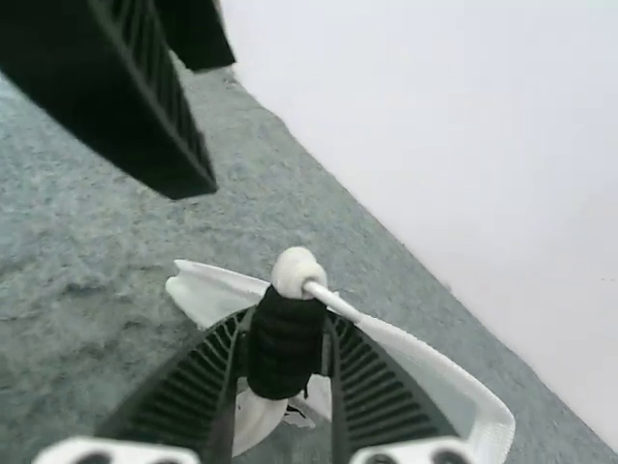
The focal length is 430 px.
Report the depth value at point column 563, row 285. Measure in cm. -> 43.4
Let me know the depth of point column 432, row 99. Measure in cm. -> 45.8
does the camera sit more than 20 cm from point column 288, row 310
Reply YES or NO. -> NO
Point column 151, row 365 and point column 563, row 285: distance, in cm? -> 38.6
